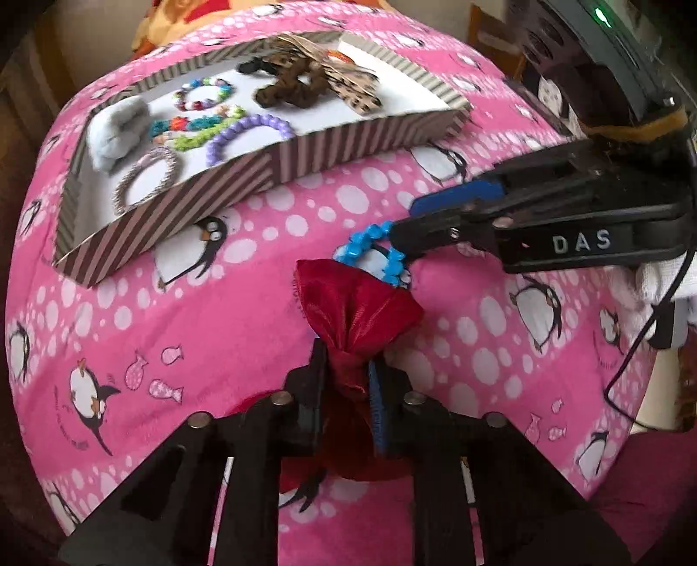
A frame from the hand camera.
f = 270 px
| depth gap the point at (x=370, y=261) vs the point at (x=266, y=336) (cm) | 2.2 |
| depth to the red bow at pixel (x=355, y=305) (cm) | 11.4 |
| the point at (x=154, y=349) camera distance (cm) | 11.3 |
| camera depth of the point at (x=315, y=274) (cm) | 11.9 |
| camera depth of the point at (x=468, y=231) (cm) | 10.4 |
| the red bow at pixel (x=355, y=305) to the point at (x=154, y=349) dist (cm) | 10.8 |
